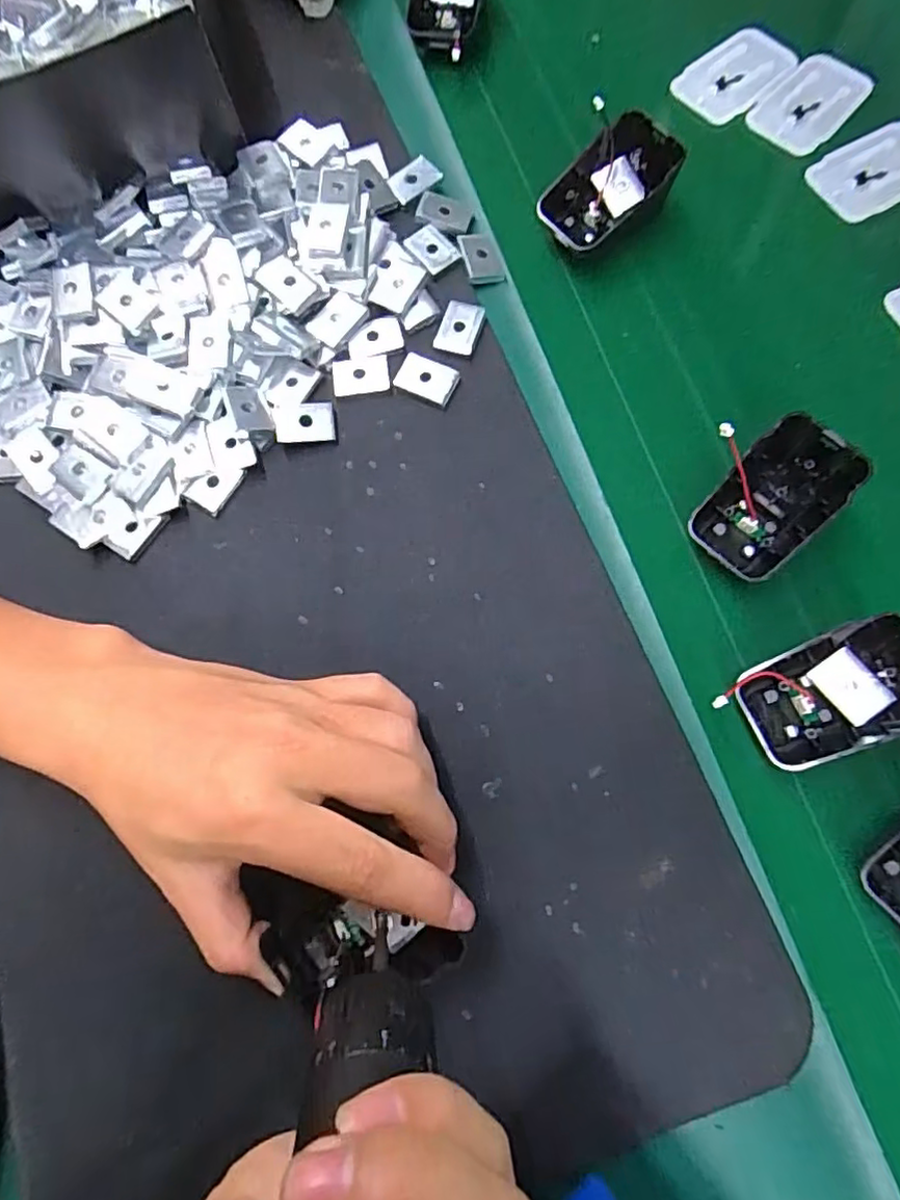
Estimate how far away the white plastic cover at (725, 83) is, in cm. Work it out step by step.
Opposite edges: (691, 112), (771, 38)
Physical size ≈ 6.4 cm
Apparent size = sqrt((771 - 691)^2 + (112 - 38)^2) = 109 px
Focal length ≈ 640 px
Distance from the camera = focal length * physical size / apparent size = 640 * 6.4 / 109 = 37.6 cm
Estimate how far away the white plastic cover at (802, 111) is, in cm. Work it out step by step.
Opposite edges: (848, 65), (769, 144)
Physical size ≈ 6.4 cm
Apparent size = sqrt((848 - 769)^2 + (144 - 65)^2) = 112 px
Distance from the camera = focal length * physical size / apparent size = 640 * 6.4 / 112 = 36.6 cm
